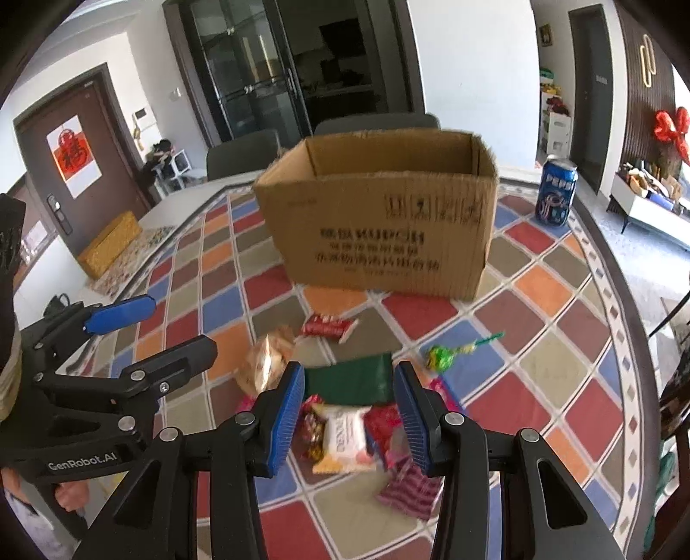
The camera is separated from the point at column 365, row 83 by 2.520 metres.
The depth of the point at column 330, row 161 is 0.336 metres.
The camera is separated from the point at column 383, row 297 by 0.306 metres.
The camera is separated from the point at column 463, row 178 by 0.171 metres.
